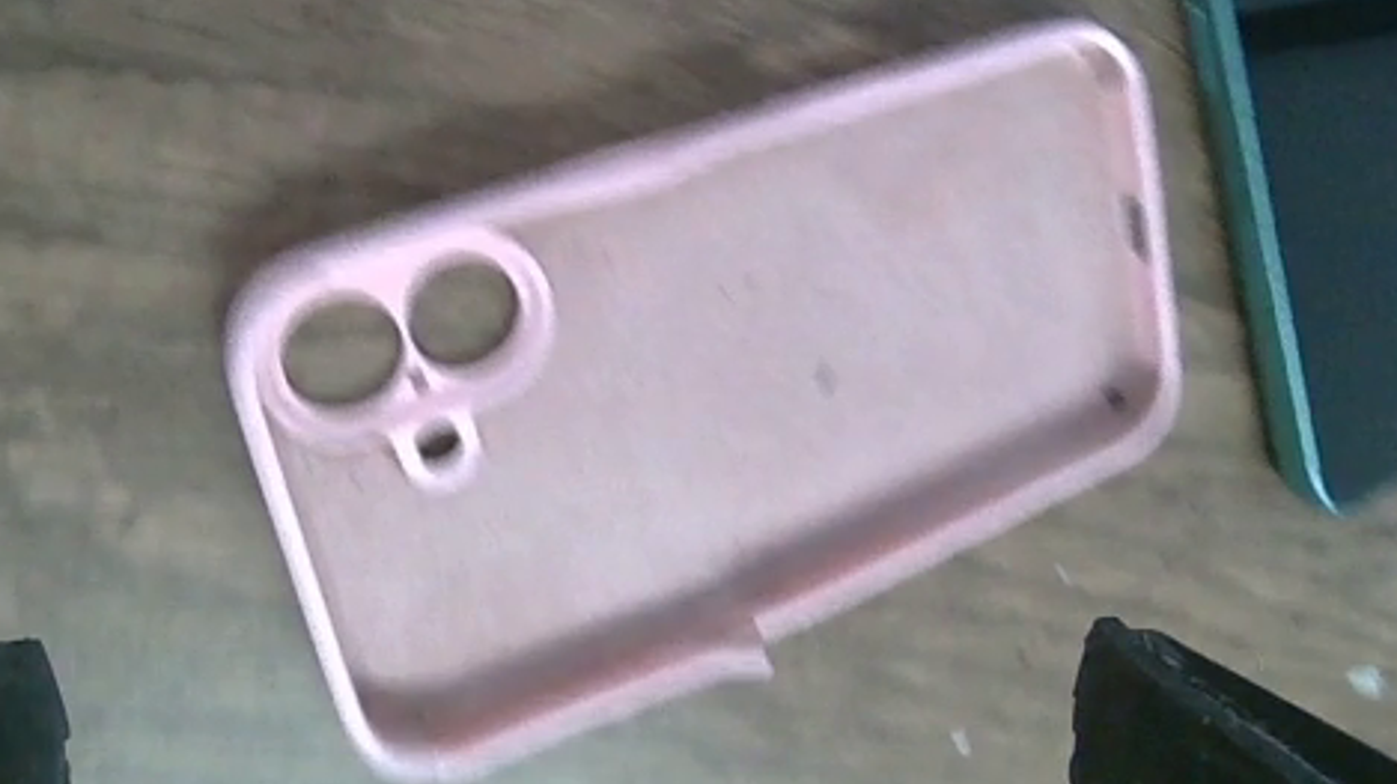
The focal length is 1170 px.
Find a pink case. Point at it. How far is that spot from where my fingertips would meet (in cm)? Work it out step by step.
Where the fingertips would meet: at (567, 707), depth ≈ 9.5 cm
Pink case: at (850, 323), depth ≈ 18.6 cm
Ahead = object depth - fingertip depth = 18.6 - 9.5 = 9.1 cm
Right of the fingertips ≈ 4.6 cm
Down from the fingertips ≈ -2.8 cm
Distance = √(ahead² + right² + down²) = √(9.1² + 4.6² + (-2.8)²) = 10.6 cm
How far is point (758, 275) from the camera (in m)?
0.18
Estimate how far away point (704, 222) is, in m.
0.18
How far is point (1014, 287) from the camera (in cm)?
19.7
